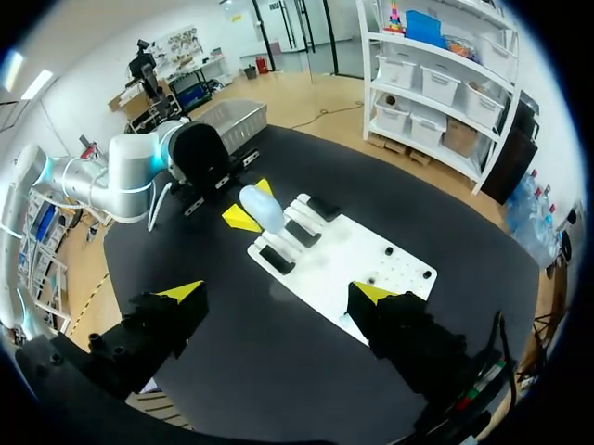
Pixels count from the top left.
Q: How far away from the viewer does the spot at pixel (222,59) sit?
[a] 300 cm
[b] 639 cm
[c] 1360 cm
A: a
Q: Please report the distance between the lens and the spot at pixel (328,280).
[a] 41 cm
[b] 14 cm
[c] 20 cm
[d] 28 cm
A: d
Q: Let me know the depth of the spot at pixel (241,80).
[a] 1510 cm
[b] 719 cm
[c] 342 cm
[d] 163 cm
A: c
Q: Using depth, how far is the spot at pixel (173,259) from the spot at pixel (180,165)?
[a] 17 cm
[b] 24 cm
A: b
Q: Which is further off, the spot at pixel (369,112) or the spot at pixel (173,259)?
[a] the spot at pixel (369,112)
[b] the spot at pixel (173,259)
A: a
